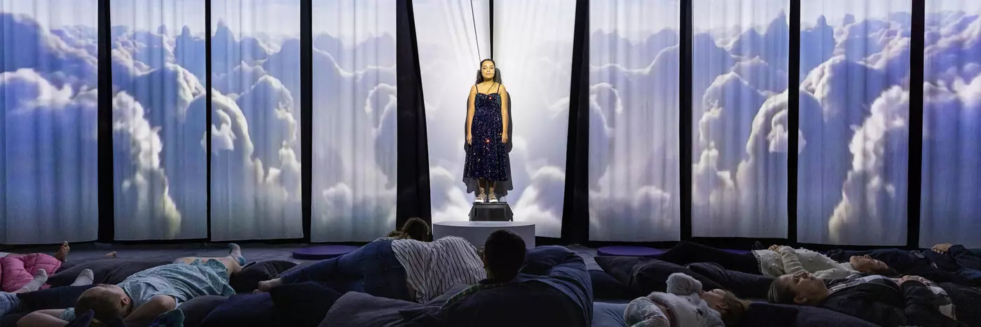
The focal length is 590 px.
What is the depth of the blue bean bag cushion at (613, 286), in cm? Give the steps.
Endpoints: (592, 293), (633, 294)
Actual span ≈ 20.4 cm
Apparent span = √((633 - 592)² + (294 - 293)²) = 41 px
Distance from the camera = focal length × actual span / apparent span = 590 × 20.4 / 41 = 293.6 cm
